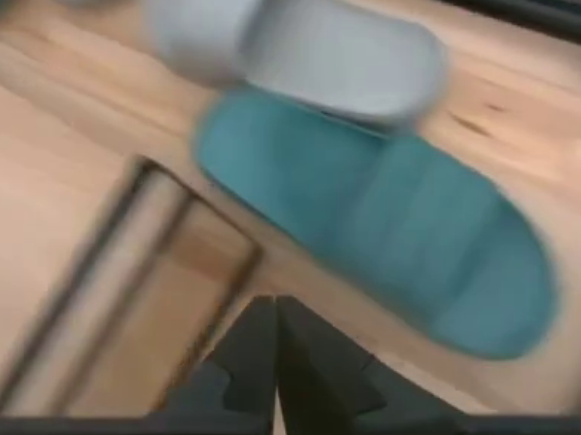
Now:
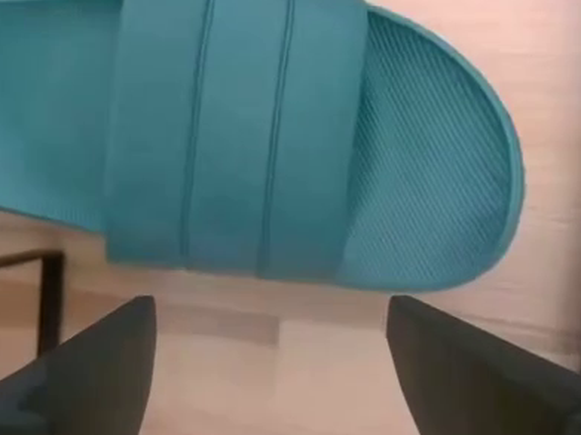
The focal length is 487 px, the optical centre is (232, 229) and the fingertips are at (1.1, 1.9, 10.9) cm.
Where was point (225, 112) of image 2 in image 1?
[409, 222]
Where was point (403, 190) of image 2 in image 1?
[483, 297]
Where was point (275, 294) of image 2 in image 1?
[382, 329]
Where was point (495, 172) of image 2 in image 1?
[538, 309]
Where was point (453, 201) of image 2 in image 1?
[511, 313]
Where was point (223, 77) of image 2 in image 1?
[419, 203]
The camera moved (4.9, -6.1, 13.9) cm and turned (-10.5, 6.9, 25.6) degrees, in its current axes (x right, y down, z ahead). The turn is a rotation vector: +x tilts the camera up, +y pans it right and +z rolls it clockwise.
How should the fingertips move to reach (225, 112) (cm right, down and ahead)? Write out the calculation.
In image 1: (409, 222)
Lens distortion: small
With the camera's turn undone = (409, 222) rotated by (10.5, -6.9, -25.6) degrees = (312, 72)
Disparity in x = 312 - 225 = 87 px
Pixels from centre = 312 - 232 = 80 px
Depth = (focal length * move right - pixels from centre * move ahead) / disparity = (487 * 4.9 - 80 * 13.9) / 87 = (2386.3 - 1112) / 87 = 1274.3 / 87 = 14.6 cm
Right of the camera = (x - centre x) * depth / focal length = (225 - 232) * 14.6 / 487 = -0.2 cm
Down from the camera = (y - centre y) * depth / focal length = (112 - 229) * 14.6 / 487 = -3.5 cm
Offset = (right, down, depth) - fingertips = (-0.2, -3.5, 14.6) - (1.1, 1.9, 10.9) = (-1.3, -5.4, 3.7) cm
Between the fingers? no
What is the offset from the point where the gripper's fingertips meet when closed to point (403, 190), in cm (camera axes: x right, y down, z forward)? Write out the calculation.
In image 1: (483, 297)
Lens distortion: small
With the camera's turn undone = (483, 297) rotated by (10.5, -6.9, -25.6) degrees = (402, 111)
Disparity in y = 111 - 190 = -79 px
Pixels from centre = 111 - 229 = -118 px
Depth = (focal length * move down - pixels from centre * move ahead) / disparity = (487 * (-6.1) - (-118) * 13.9) / (-79) = (-2970.7 - (-1640.2)) / (-79) = -1330.5 / (-79) = 16.8 cm
Right of the camera = (x - centre x) * depth / focal length = (403 - 232) * 16.8 / 487 = 5.9 cm
Down from the camera = (y - centre y) * depth / focal length = (190 - 229) * 16.8 / 487 = -1.3 cm
Offset = (right, down, depth) - fingertips = (5.9, -1.3, 16.8) - (1.1, 1.9, 10.9) = (4.8, -3.2, 5.9) cm
Between the fingers? no
